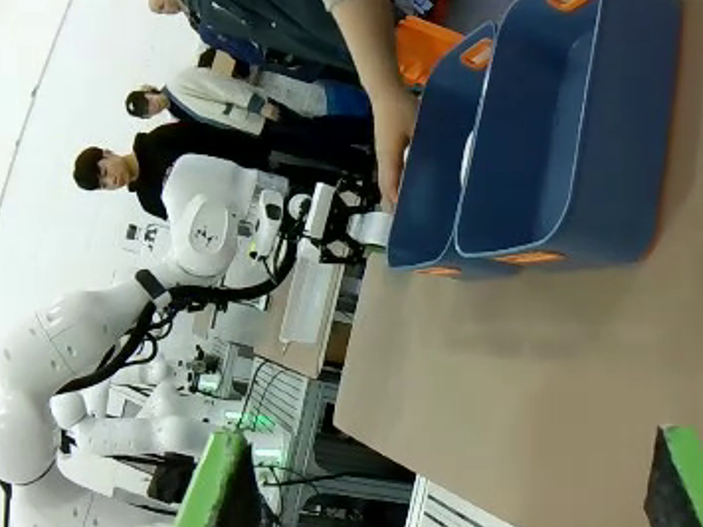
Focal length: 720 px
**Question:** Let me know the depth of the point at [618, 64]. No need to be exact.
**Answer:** 0.53 m.

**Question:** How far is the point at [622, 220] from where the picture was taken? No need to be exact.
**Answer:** 0.53 m.

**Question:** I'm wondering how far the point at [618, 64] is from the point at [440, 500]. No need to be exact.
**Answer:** 0.81 m.

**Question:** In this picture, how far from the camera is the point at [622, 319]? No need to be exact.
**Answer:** 0.56 m.

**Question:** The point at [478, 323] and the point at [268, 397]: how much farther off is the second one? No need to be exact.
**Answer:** 1.85 m.

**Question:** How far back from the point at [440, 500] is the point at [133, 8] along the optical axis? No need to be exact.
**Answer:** 3.42 m.

